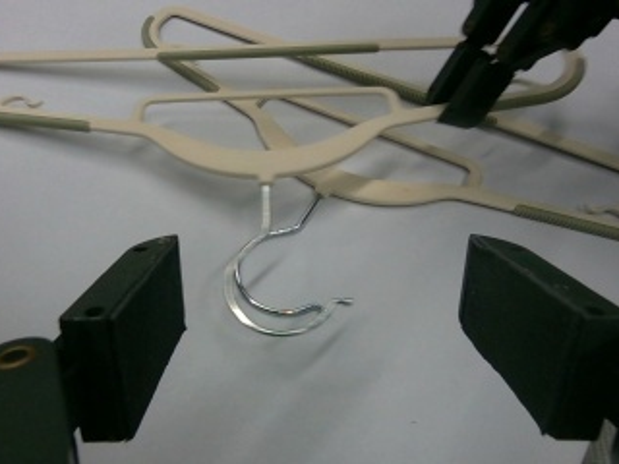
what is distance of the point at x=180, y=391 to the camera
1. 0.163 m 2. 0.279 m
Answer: 1
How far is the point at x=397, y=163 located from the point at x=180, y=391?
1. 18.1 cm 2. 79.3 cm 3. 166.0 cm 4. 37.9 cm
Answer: 1
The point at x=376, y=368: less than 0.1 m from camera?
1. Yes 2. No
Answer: 2
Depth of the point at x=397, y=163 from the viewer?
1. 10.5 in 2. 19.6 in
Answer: 1
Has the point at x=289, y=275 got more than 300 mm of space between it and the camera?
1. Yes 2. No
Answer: 2
